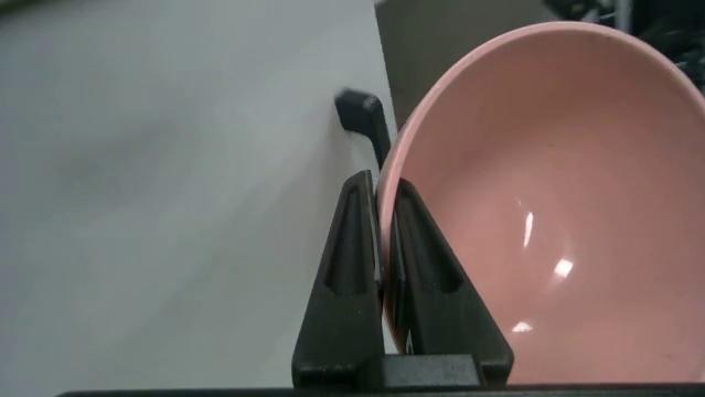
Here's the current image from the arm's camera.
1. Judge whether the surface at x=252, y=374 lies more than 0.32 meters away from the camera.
nope
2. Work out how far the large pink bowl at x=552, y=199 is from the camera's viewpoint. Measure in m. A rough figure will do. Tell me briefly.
Maybe 0.15 meters.
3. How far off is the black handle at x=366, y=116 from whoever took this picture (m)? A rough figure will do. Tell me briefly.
About 0.16 meters from the camera.
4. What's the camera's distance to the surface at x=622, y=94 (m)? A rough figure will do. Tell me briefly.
0.13 meters or so.
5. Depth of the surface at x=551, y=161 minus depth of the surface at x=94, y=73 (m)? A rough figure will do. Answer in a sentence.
It's 0.05 meters farther away.
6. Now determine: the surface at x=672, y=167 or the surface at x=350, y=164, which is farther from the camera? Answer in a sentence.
It would be the surface at x=350, y=164.
